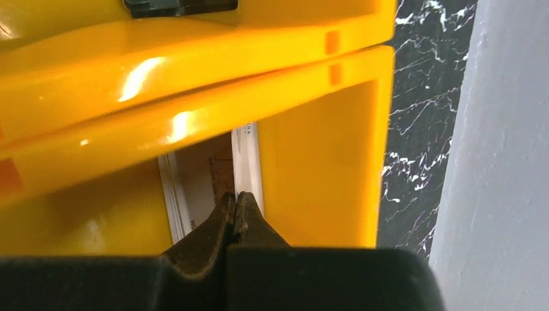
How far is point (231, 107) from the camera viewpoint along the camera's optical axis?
0.262ft

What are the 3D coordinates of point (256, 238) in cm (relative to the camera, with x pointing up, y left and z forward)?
(-2.2, 0.5, 8.8)

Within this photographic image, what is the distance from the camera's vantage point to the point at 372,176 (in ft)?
0.463

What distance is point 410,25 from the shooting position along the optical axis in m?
0.280

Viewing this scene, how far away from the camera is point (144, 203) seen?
15.4 cm

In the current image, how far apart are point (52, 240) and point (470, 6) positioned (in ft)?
1.321

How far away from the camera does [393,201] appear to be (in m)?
0.353

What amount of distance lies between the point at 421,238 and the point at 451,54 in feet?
0.752

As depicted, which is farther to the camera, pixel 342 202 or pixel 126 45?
pixel 342 202

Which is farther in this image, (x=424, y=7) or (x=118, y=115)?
(x=424, y=7)

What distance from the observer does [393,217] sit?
0.362 m

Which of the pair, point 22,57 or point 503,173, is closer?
point 22,57

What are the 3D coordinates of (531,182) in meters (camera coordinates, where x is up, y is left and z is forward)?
(-0.031, -0.292, 0.395)

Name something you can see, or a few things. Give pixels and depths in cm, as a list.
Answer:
- white card (199, 183): 16.9 cm

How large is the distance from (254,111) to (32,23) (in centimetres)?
8.6

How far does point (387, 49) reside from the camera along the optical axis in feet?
0.391

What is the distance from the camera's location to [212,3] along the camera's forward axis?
147 millimetres

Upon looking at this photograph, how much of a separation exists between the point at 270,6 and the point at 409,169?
269 millimetres
